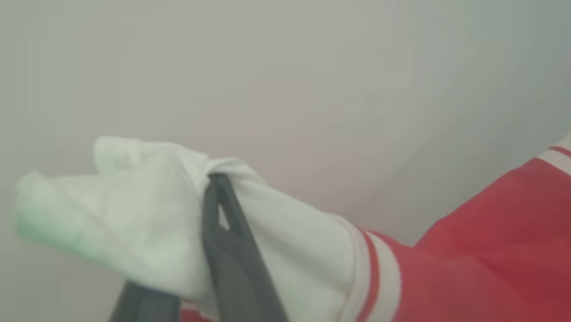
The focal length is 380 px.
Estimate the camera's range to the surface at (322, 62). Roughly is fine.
Estimated at 344 mm.

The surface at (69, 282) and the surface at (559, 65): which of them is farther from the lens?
The surface at (559, 65) is more distant.

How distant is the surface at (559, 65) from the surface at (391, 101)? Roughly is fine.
They're about 251 mm apart.

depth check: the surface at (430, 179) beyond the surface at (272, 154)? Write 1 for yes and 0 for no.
1

